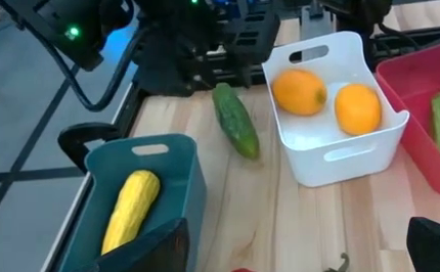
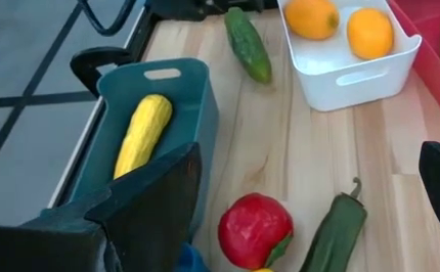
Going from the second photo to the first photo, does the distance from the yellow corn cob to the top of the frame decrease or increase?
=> increase
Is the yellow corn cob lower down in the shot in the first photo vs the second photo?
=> yes
